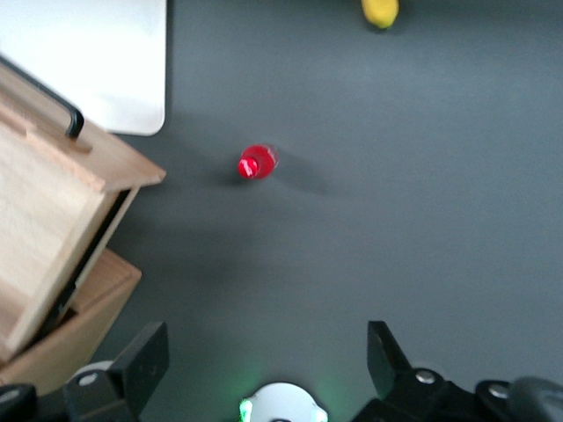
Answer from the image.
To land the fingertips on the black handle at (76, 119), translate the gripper 21.8 cm to the left, 12.6 cm up and 22.6 cm forward.
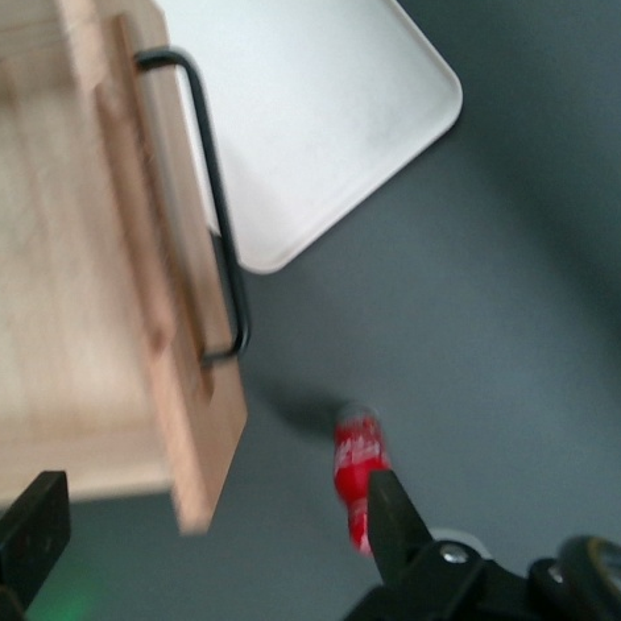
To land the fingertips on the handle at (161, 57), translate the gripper 3.1 cm to the left, 15.9 cm up and 10.7 cm forward.
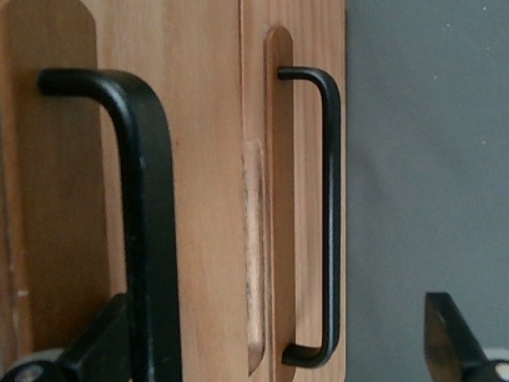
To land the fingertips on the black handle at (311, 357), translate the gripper 1.1 cm to the right, 8.8 cm down and 10.8 cm forward.
